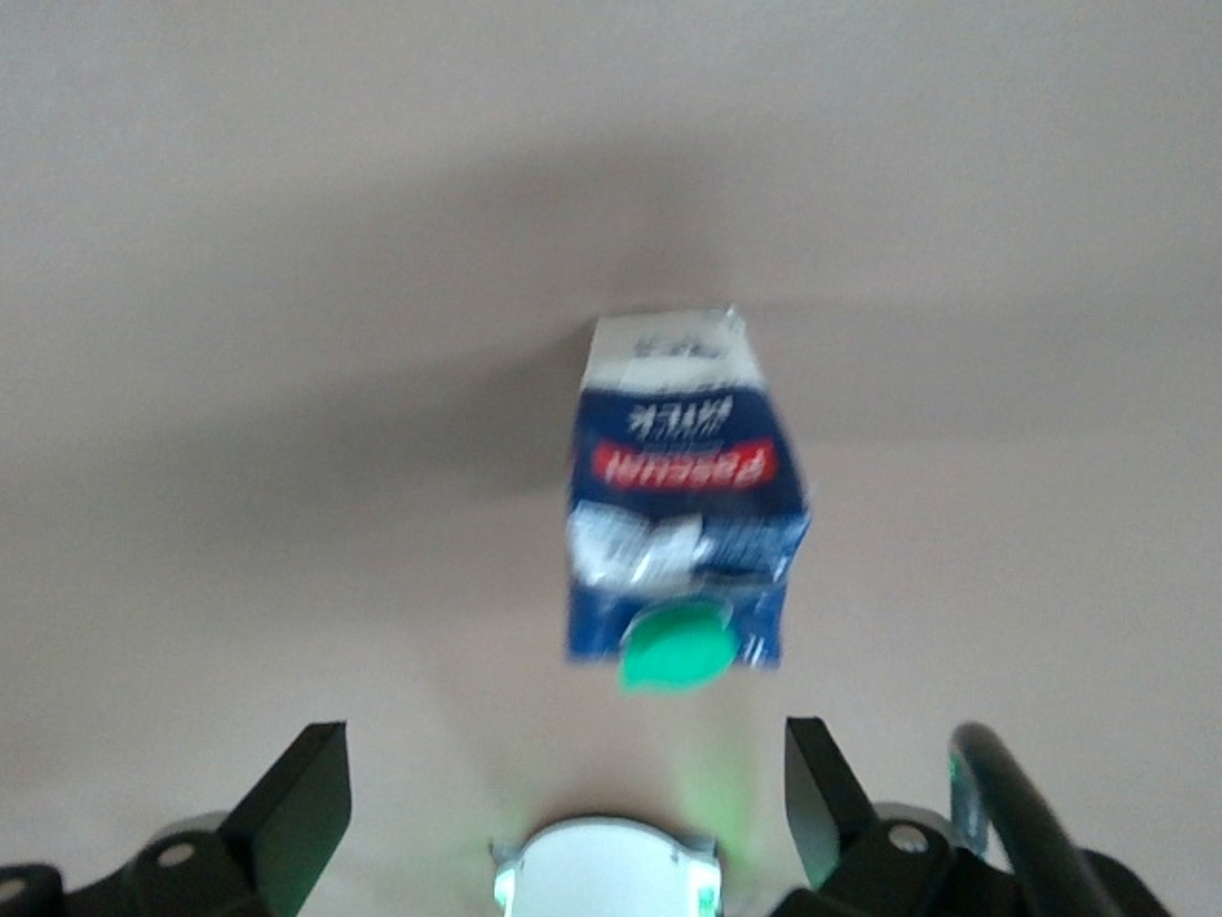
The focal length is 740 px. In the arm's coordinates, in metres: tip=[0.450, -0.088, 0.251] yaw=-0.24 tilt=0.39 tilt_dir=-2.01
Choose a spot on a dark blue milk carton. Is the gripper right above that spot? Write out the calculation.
Dark blue milk carton: pixel (690, 516)
Spot straight below the gripper: (590, 584)
Gap right in the image ≈ 0.027 m
Gap up in the image ≈ 0.018 m
Image right, in the arm's axes = (cos(yaw), sin(yaw)) = (cos(-0.24), sin(-0.24)) = (0.971, -0.238)
Image up, in the arm's axes = (-sin(yaw), cos(yaw)) = (0.238, 0.971)
Move = gap right × image right + gap up × image up = 0.027 × (0.971, -0.238) + 0.018 × (0.238, 0.971) = (0.031, 0.011) m
Target = tip + move = (0.450, -0.088) + (0.031, 0.011) = (0.481, -0.077) m
Length of the move = √(0.031² + 0.011²) = 0.033 m
Lined up (within 0.02 m)? 0.033 ≥ 0.02, so no
